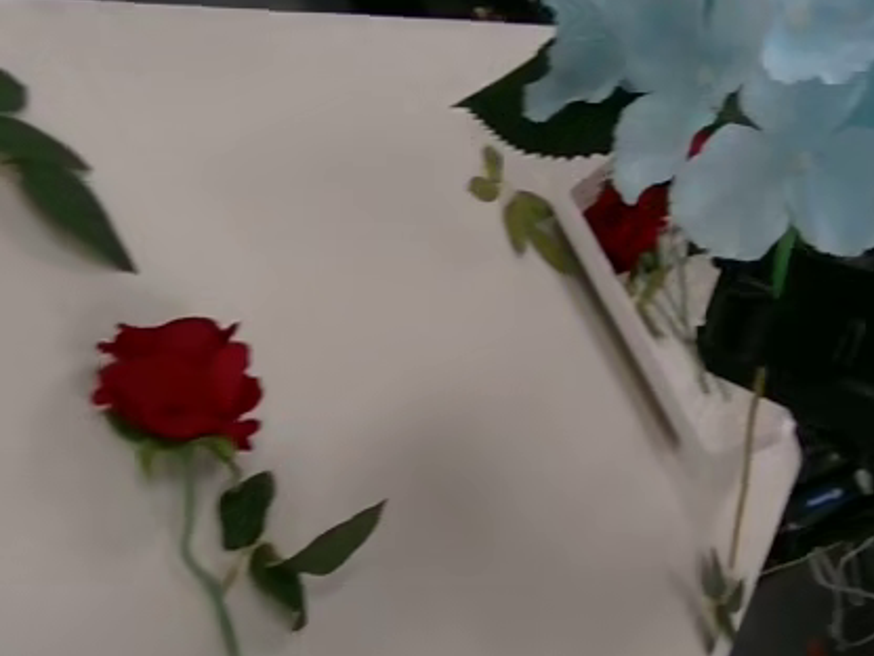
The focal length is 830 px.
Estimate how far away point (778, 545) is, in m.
1.482
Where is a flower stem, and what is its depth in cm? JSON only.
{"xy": [209, 583], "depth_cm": 43.9}
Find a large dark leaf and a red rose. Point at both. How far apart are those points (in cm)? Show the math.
Large dark leaf: at (57, 194), depth: about 43.5 cm
Red rose: at (179, 377), depth: about 39.5 cm
Offset in the image plane: about 13.0 cm
Depth offset = 43.5 - 39.5 = 4.0 cm
Straight-line distance = sqrt(offset in the image plane^2 + depth offset^2) = sqrt(13.0^2 + 4.0^2) = 13.6 cm
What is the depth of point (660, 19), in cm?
24.0
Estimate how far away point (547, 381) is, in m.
0.778
